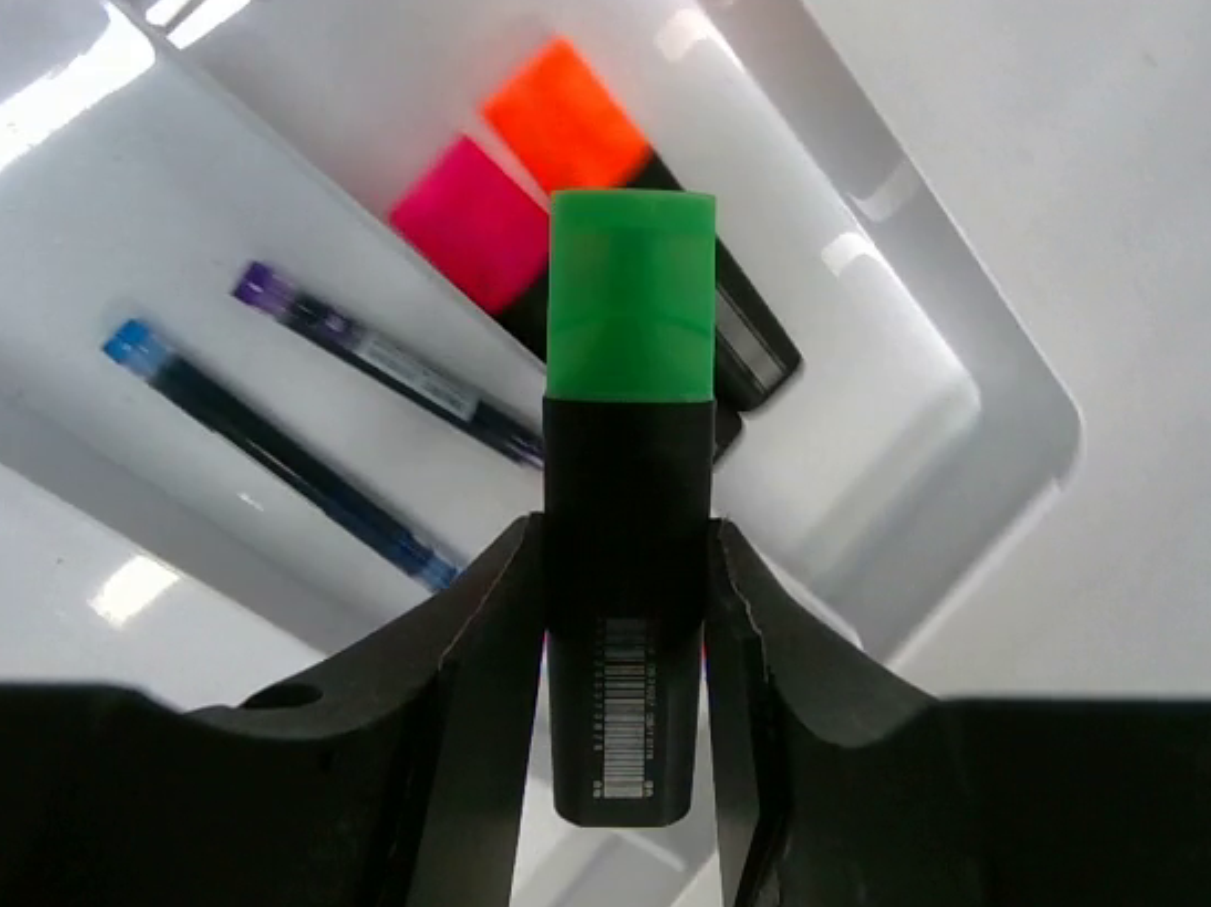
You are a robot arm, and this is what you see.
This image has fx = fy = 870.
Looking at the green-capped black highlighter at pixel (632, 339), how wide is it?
26 mm
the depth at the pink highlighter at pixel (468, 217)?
192 mm
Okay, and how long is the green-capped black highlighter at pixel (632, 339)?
102 mm
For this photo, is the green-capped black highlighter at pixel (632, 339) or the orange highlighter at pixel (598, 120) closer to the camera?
the green-capped black highlighter
